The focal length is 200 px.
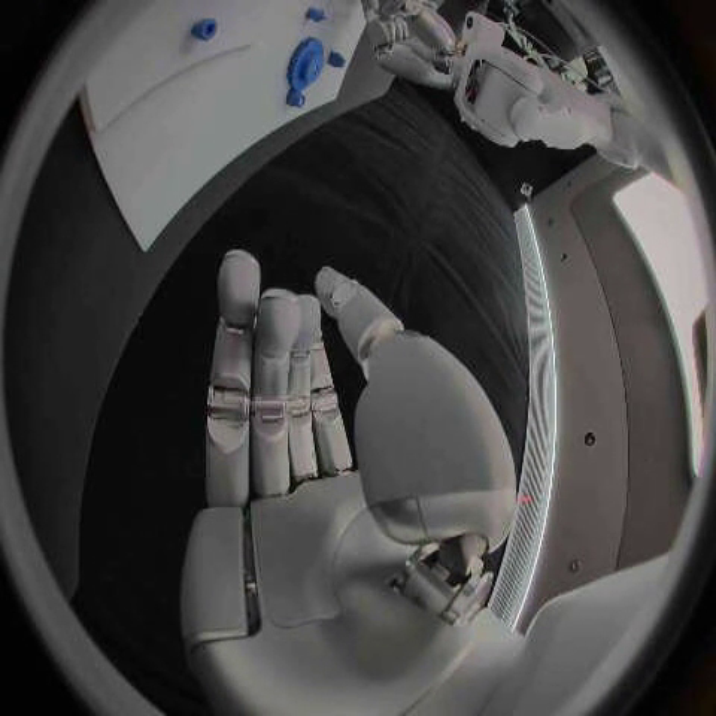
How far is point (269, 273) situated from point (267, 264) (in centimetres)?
2.8

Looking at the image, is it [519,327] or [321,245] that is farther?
[519,327]

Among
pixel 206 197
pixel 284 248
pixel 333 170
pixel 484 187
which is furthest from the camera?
pixel 484 187

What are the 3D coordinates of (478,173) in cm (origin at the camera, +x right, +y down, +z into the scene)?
(144.7, -169.3, 167.0)

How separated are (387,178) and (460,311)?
2.323ft

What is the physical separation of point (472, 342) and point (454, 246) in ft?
1.600

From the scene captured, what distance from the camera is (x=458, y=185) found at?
1.317 metres

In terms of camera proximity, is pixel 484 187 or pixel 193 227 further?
pixel 484 187

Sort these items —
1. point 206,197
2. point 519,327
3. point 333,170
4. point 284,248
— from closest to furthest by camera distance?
point 206,197 < point 284,248 < point 333,170 < point 519,327

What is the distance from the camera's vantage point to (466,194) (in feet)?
4.410

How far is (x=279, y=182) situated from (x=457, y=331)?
3.227 feet

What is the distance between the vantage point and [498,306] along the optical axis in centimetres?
119.8

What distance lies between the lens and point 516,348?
1.238m

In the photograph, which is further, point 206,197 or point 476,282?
point 476,282

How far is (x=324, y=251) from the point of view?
703 millimetres

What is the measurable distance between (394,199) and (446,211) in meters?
0.476

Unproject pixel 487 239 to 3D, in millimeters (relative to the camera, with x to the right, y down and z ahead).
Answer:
(1114, -782, 1332)

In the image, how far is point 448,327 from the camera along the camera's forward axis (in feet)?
2.965

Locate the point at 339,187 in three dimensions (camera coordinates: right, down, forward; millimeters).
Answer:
(-58, -620, 788)

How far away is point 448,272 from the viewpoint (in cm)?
98.6

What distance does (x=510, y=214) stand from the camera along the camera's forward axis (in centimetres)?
196.0

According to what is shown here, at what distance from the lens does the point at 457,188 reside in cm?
129.2

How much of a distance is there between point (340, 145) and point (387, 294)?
742 mm
